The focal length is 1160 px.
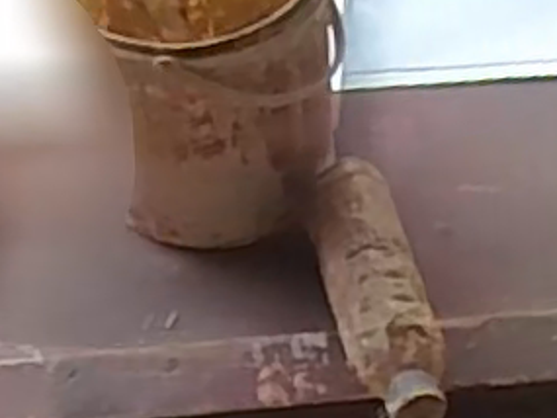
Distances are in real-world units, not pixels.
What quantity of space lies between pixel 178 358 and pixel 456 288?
197 millimetres

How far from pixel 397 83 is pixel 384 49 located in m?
0.037

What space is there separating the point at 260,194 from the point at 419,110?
0.180 m

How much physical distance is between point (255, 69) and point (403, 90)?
0.183m

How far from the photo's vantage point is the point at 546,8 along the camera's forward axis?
980 mm

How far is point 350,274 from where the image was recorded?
72.0cm

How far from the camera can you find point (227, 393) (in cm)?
72.5

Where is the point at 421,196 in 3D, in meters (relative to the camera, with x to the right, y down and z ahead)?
(0.106, -0.009, 0.856)

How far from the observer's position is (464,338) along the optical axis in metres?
0.730

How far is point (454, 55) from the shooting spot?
960 mm

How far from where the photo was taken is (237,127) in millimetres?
811

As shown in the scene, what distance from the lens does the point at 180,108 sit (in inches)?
32.00

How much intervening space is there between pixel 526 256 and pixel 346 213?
14.3cm

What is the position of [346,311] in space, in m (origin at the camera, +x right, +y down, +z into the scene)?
(0.042, 0.062, 0.703)

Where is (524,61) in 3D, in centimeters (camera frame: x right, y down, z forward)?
(20.3, -12.2, 95.0)

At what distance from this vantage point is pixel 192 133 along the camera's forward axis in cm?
81.3

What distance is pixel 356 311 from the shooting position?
691 millimetres

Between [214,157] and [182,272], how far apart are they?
0.272 feet
